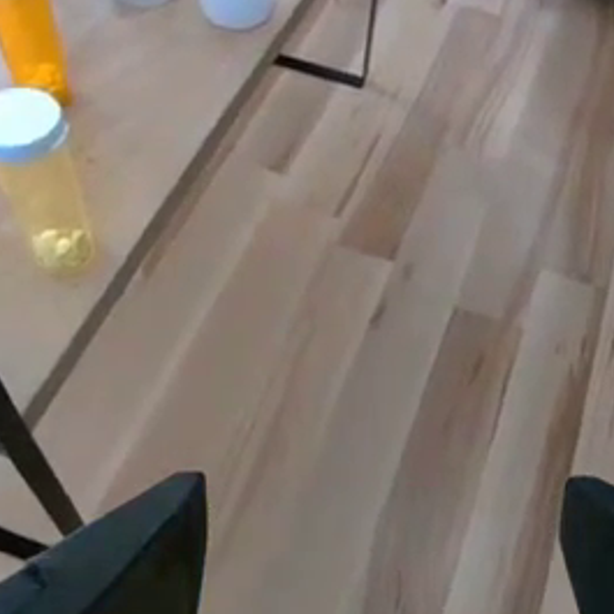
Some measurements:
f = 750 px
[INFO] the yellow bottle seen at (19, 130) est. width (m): 0.023
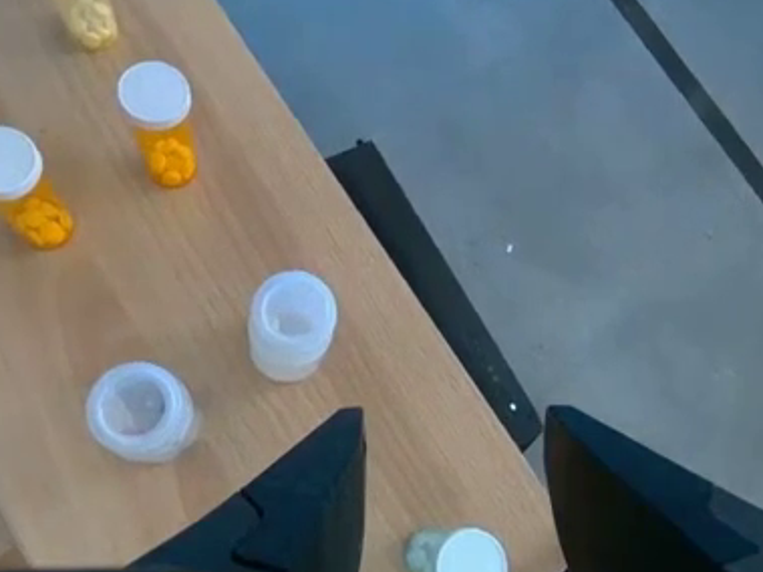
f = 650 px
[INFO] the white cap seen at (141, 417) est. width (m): 0.035
